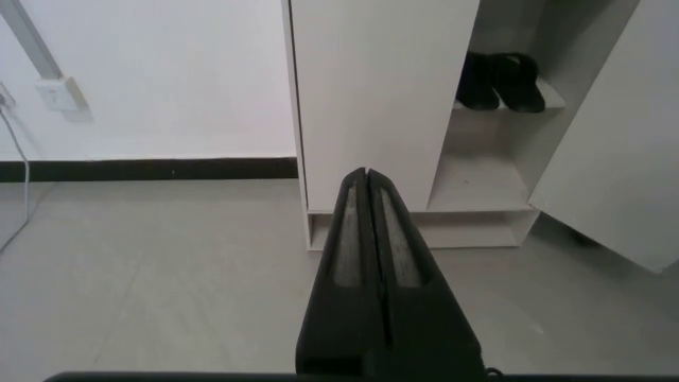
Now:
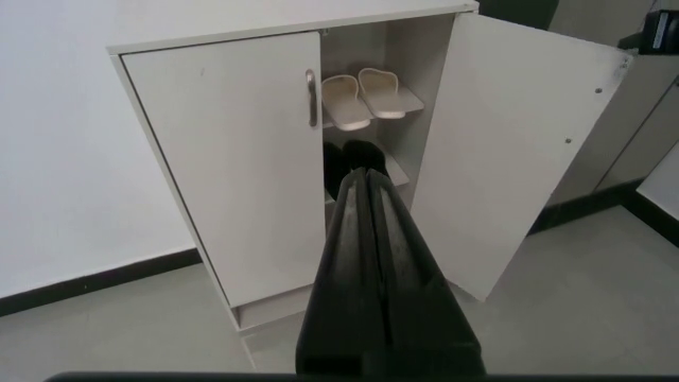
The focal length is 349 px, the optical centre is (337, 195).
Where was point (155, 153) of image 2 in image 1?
out of view
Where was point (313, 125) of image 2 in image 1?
out of view
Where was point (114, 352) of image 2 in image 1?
[182, 238]
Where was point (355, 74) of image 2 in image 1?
out of view
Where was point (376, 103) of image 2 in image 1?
out of view
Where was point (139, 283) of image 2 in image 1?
[221, 183]
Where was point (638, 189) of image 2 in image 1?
out of view
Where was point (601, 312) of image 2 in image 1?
out of view
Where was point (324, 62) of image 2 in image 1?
out of view
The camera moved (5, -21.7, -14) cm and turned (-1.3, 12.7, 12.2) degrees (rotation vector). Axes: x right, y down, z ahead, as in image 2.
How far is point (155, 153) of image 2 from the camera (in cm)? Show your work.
In image 1: out of view, so can't triangulate
Depth by eye ≈ 46.2 cm
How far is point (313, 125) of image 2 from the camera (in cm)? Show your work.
In image 1: out of view, so can't triangulate
Depth by eye ≈ 52.4 cm
